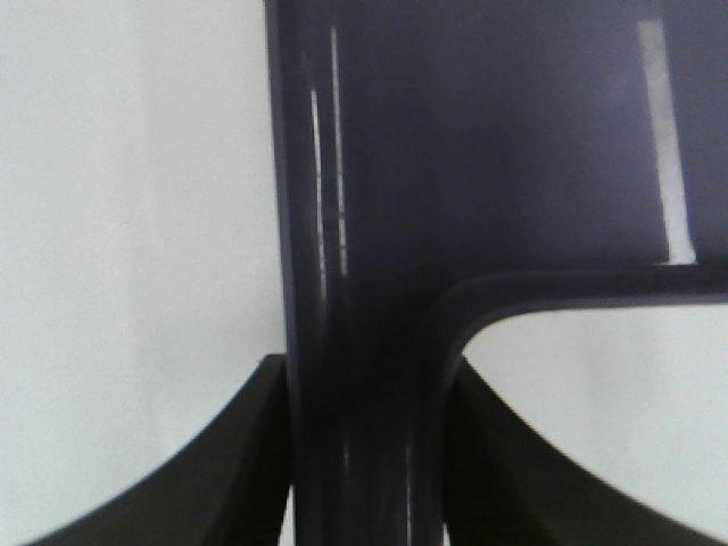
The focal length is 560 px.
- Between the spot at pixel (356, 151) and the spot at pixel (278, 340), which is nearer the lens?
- It's the spot at pixel (356, 151).
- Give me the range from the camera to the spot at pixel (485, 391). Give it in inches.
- 4 inches or so.
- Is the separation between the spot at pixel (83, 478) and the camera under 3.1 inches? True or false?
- False.
